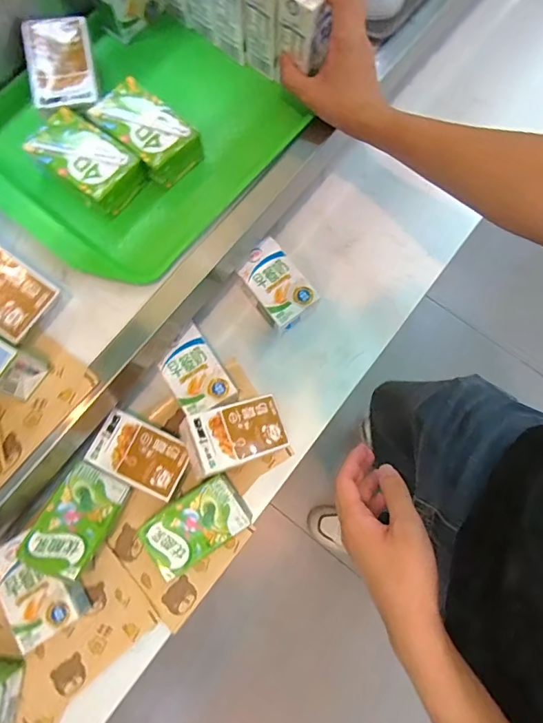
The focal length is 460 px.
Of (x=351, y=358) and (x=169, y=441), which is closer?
(x=169, y=441)

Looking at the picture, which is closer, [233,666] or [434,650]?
[434,650]

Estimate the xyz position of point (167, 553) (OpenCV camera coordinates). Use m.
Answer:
(-0.111, 0.205, 0.490)

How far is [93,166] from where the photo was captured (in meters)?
0.470

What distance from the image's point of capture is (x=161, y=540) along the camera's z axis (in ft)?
1.618

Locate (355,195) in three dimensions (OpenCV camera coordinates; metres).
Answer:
(0.119, -0.235, 0.649)

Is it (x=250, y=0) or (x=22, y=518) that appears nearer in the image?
(x=250, y=0)

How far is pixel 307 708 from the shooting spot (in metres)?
1.308

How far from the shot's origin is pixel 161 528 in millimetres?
496

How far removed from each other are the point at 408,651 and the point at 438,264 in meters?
0.458

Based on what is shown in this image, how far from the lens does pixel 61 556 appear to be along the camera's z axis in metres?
0.454

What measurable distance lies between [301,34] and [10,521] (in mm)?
598

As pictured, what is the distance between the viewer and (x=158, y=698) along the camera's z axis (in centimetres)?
122.2

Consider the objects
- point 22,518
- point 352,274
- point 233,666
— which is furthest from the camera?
point 233,666

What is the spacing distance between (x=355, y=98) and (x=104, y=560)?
56.9 cm

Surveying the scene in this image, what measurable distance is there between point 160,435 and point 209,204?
0.271 m

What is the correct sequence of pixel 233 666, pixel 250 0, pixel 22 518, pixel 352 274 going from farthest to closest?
pixel 233 666
pixel 352 274
pixel 22 518
pixel 250 0

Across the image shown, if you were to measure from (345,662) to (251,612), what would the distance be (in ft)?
1.054

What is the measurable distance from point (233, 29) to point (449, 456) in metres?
0.585

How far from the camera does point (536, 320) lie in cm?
139.6

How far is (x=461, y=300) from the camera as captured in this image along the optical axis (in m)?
1.459

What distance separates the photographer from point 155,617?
19.94 inches

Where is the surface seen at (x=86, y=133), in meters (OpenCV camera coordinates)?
(-0.192, -0.237, 0.477)
